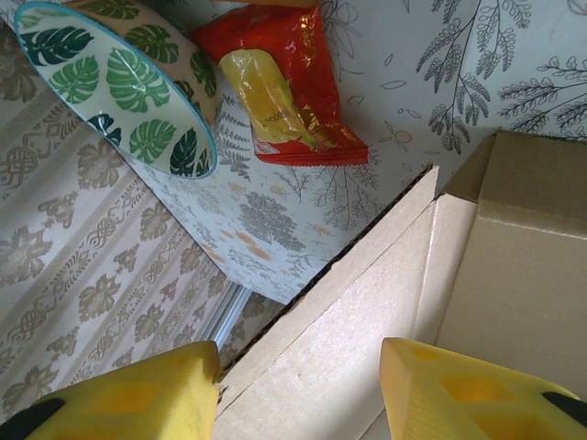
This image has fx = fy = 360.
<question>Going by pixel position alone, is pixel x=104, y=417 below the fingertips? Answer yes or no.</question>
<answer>Yes.</answer>
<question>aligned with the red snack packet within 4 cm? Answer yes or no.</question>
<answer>no</answer>
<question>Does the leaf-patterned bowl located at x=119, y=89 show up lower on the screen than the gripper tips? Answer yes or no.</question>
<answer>No.</answer>
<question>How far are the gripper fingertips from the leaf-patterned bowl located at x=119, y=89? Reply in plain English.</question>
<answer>The gap between the jaw tips and the leaf-patterned bowl is about 23.1 cm.</answer>
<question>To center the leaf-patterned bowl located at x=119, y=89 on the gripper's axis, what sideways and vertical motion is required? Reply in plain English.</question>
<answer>The alignment correction needed for the leaf-patterned bowl located at x=119, y=89 in the tool frame is 12.1 cm to the left and 5.0 cm up.</answer>
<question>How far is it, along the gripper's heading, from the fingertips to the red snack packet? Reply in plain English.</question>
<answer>Projected onto the approach axis, the distance from the fingertips to the red snack packet comes to 10.6 cm.</answer>
